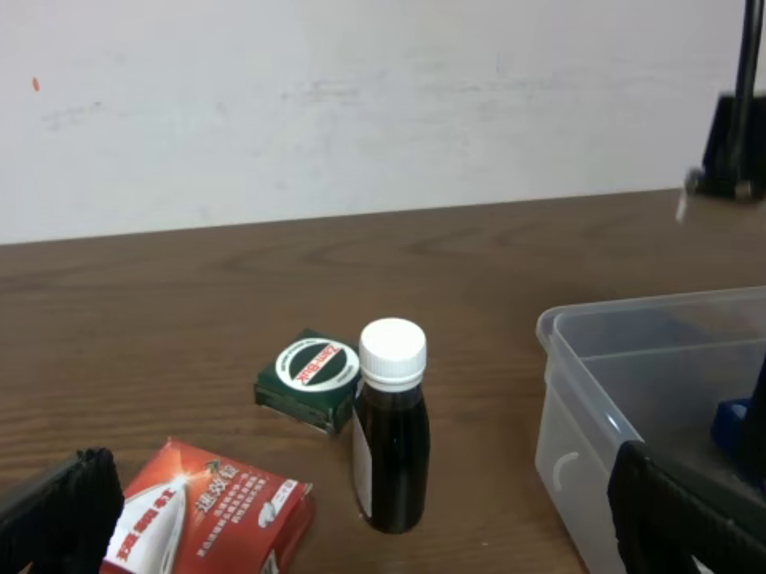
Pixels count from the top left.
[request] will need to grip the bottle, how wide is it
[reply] Edge to edge, the bottle spans 3.5 centimetres.
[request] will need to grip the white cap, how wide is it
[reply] Edge to edge, the white cap spans 2.8 centimetres.
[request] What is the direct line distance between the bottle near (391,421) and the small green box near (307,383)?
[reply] From the bottle near (391,421) to the small green box near (307,383) it is 11.0 centimetres.
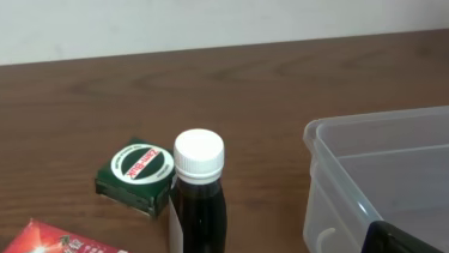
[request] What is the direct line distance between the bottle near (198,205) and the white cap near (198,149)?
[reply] From the bottle near (198,205) to the white cap near (198,149) it is 3.6 centimetres.
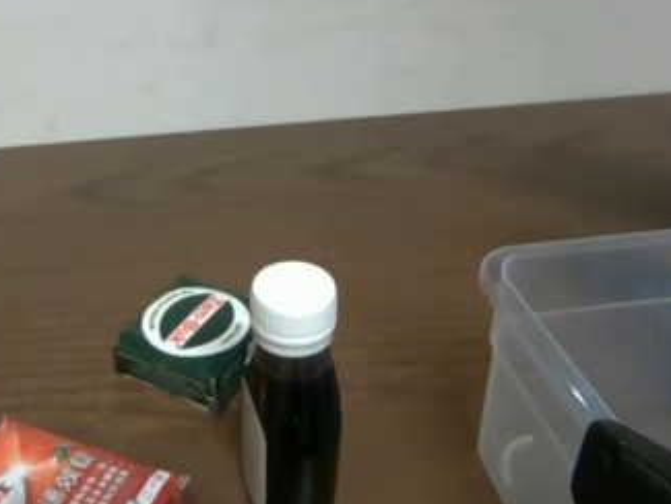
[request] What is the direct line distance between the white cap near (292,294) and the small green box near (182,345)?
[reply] From the white cap near (292,294) to the small green box near (182,345) it is 12.4 centimetres.
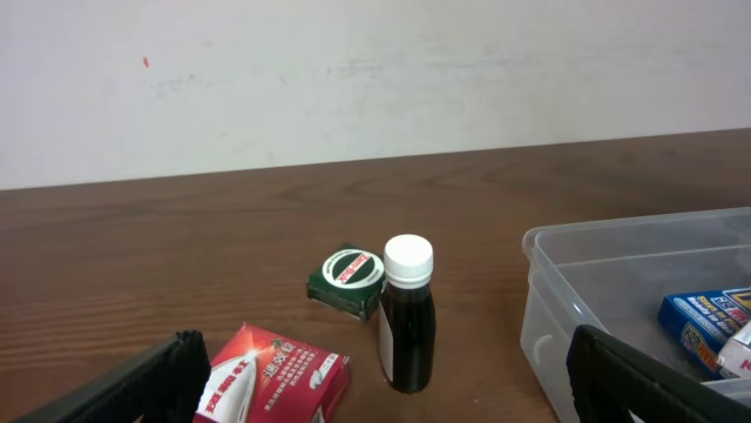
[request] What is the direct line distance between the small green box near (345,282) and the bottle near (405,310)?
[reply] From the small green box near (345,282) to the bottle near (405,310) it is 10.9 centimetres.
